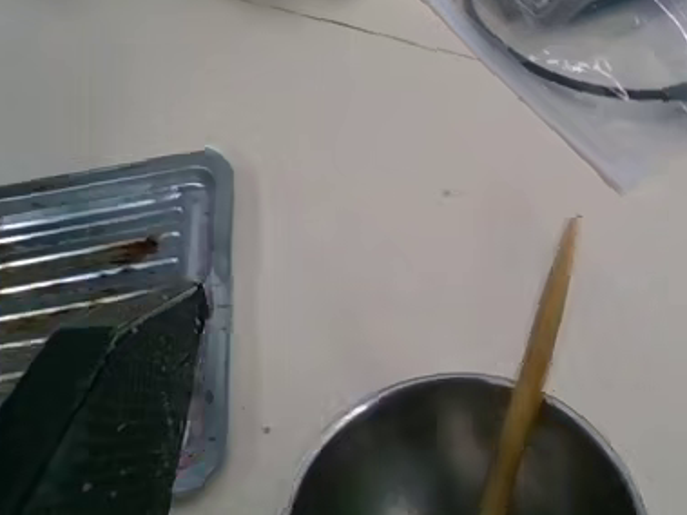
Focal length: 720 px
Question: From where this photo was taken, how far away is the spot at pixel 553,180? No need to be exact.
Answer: Roughly 27 centimetres.

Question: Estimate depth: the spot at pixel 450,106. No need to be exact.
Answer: Roughly 31 centimetres.

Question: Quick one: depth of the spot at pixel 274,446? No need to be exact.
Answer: Roughly 23 centimetres.

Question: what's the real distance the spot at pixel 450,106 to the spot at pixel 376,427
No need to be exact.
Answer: Roughly 20 centimetres.

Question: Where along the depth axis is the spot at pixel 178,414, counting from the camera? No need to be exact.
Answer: Roughly 9 centimetres.

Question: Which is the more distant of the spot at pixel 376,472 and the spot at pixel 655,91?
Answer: The spot at pixel 655,91.

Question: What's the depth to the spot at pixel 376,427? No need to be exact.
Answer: Roughly 15 centimetres.

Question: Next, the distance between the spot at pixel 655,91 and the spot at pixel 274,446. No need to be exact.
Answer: Roughly 20 centimetres.

